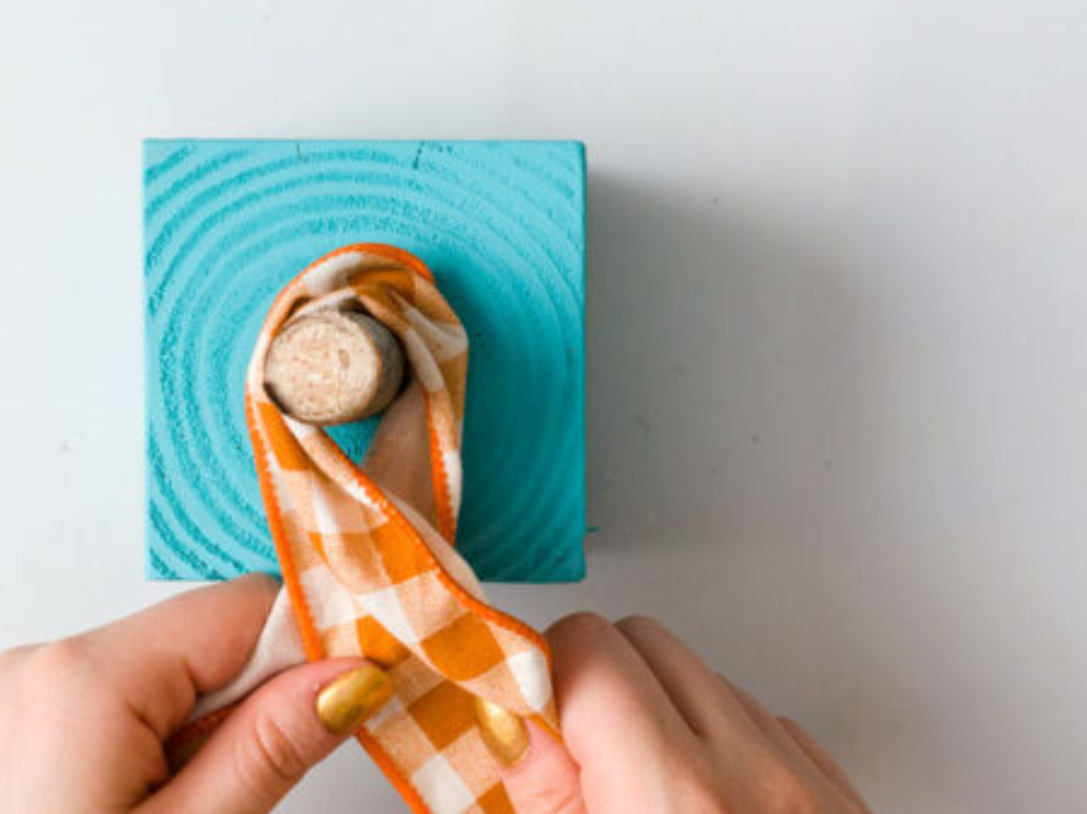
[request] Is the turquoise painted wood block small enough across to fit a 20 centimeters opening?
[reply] Yes.
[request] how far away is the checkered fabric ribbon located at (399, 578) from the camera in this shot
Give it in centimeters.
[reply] Approx. 35.2 centimeters.
